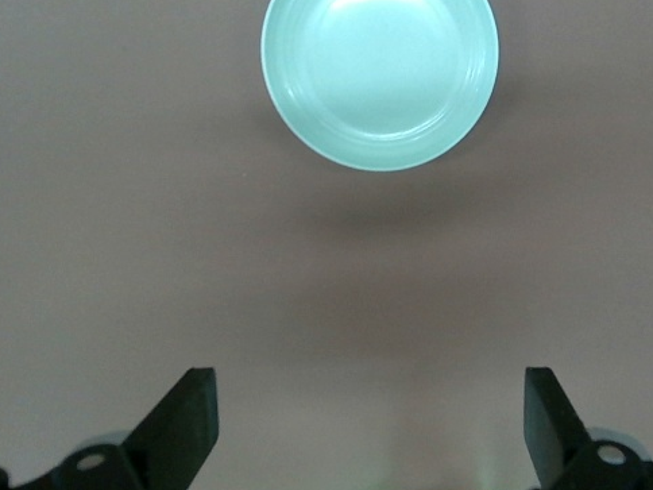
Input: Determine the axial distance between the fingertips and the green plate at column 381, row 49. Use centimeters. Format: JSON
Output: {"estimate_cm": 30.1}
